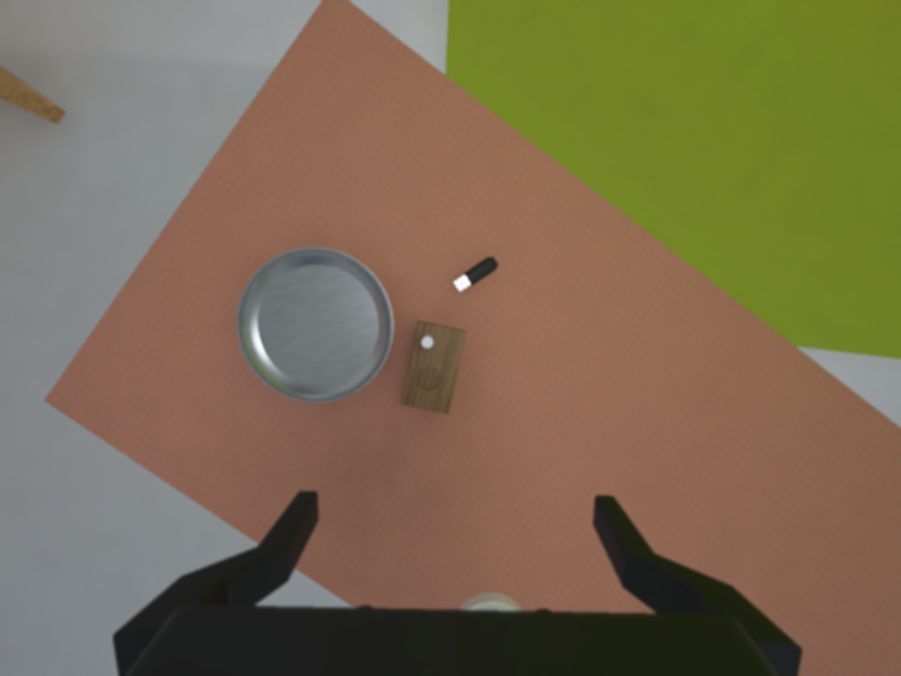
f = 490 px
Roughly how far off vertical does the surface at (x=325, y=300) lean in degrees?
90
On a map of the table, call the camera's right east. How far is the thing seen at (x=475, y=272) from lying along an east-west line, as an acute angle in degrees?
34
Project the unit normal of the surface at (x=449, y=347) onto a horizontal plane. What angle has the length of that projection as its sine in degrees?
0
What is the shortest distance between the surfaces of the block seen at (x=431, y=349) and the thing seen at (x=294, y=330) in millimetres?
23
